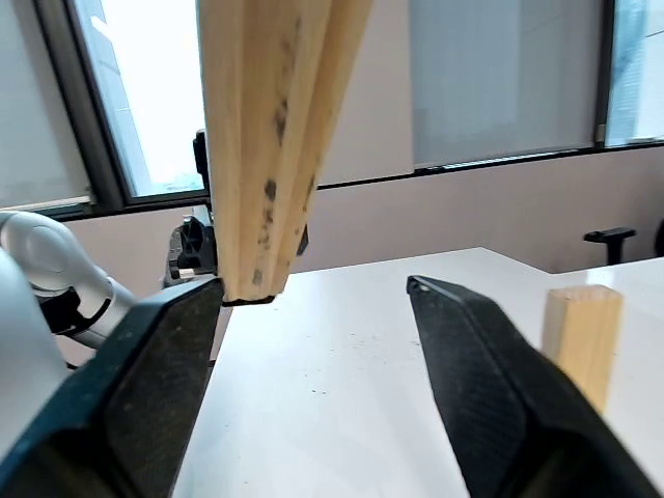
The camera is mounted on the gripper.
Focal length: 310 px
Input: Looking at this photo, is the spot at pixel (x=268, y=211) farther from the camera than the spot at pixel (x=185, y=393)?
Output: yes
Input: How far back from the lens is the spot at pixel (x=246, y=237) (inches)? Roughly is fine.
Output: 5 inches
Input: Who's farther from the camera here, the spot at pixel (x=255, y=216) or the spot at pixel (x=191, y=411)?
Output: the spot at pixel (x=255, y=216)
